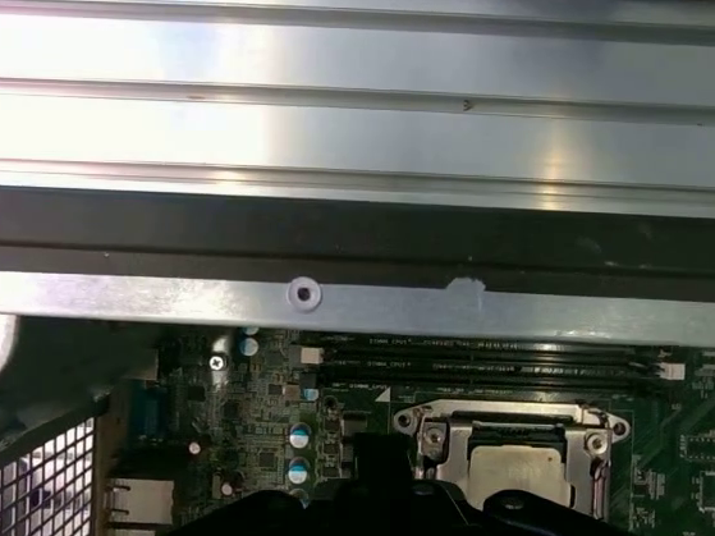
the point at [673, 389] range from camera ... 22.4 cm
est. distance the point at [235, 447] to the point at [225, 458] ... 0.7 cm
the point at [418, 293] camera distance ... 7.3 cm
